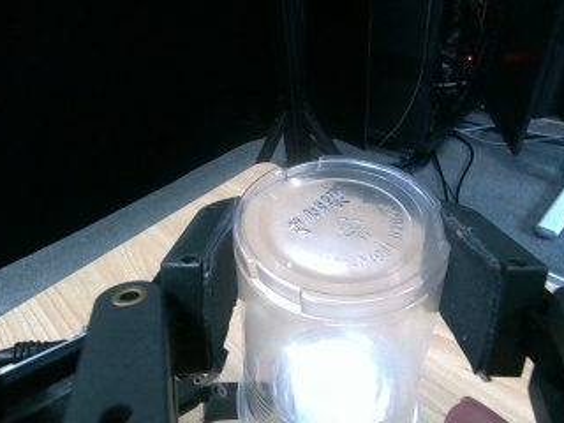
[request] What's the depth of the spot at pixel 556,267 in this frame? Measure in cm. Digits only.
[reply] 114
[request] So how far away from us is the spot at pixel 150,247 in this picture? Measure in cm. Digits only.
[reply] 50
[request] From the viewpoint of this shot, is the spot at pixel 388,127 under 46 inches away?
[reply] no
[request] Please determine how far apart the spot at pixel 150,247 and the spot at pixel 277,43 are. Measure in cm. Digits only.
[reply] 112
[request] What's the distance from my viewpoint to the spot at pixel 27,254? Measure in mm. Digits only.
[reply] 1289
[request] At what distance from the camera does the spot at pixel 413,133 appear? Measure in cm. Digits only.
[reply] 152
